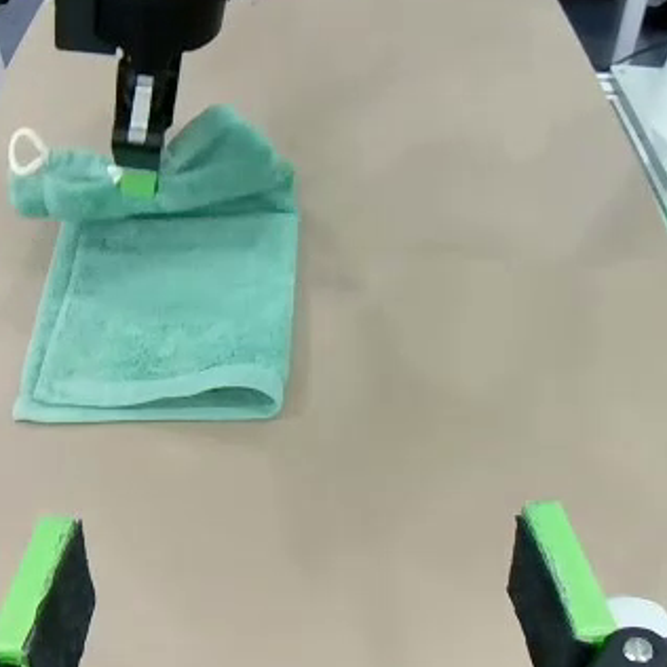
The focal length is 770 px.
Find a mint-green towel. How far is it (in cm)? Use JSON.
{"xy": [163, 321], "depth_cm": 51.0}
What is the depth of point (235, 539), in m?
0.413
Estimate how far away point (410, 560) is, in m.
0.403
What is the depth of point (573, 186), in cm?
59.1
